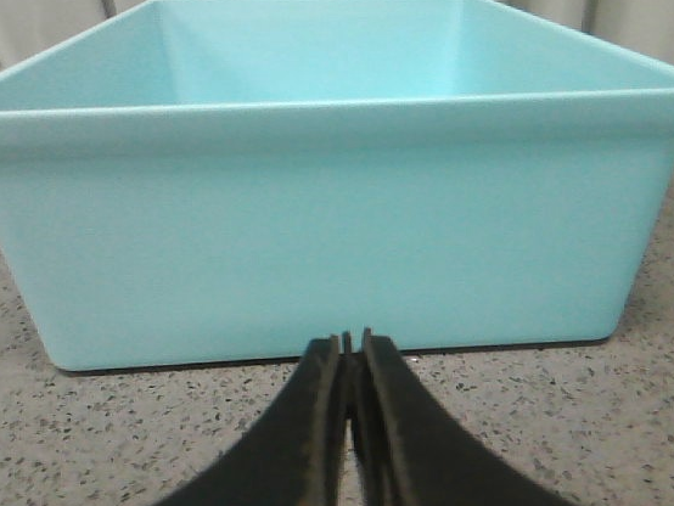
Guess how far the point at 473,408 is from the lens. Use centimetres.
20.7 centimetres

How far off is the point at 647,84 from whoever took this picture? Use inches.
8.5 inches

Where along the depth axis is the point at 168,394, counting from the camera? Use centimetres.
21.8 centimetres

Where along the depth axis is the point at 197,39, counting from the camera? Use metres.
0.456 metres

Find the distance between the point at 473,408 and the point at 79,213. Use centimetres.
14.5 centimetres

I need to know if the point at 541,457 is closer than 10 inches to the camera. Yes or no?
yes

